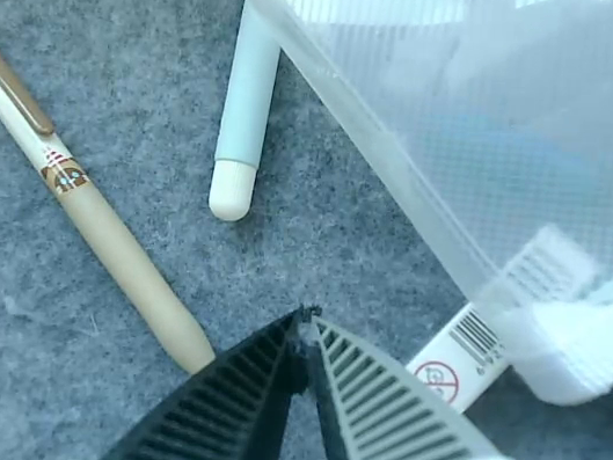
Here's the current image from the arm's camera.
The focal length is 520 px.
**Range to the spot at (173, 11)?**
154 mm

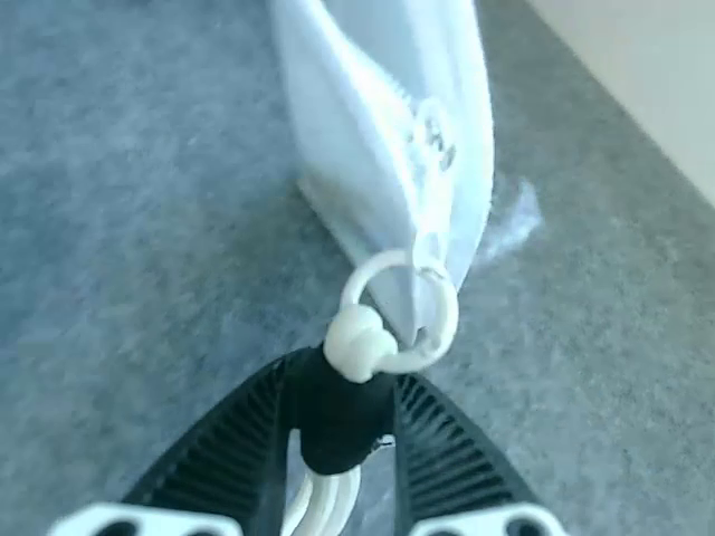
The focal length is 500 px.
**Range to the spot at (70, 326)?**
228 mm

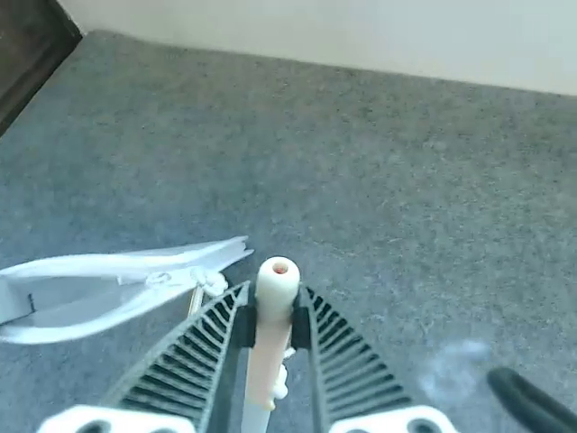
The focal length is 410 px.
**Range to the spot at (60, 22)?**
651 mm

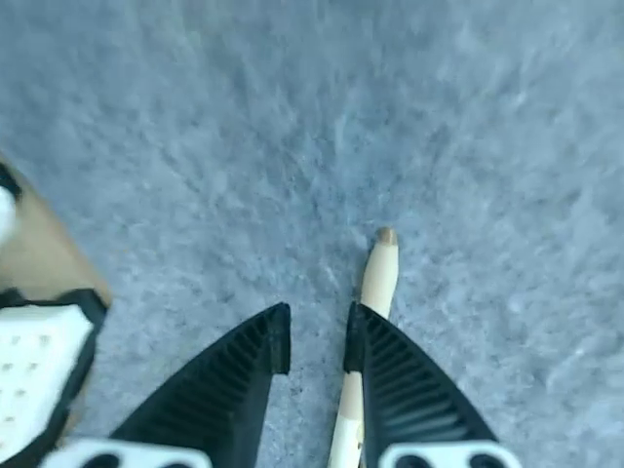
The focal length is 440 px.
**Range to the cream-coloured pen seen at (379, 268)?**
153 mm

